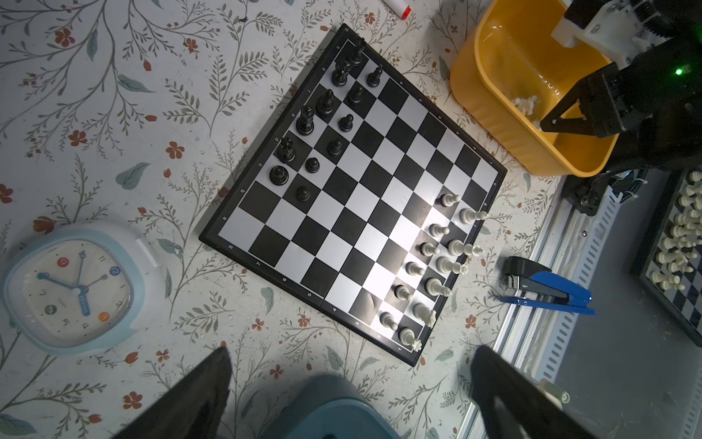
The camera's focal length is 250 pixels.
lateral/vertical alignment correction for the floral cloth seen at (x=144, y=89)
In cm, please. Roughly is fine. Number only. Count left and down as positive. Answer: (21, -9)
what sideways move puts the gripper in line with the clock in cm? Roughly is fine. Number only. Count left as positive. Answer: 23
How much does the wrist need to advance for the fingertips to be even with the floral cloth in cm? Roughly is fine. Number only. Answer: 22
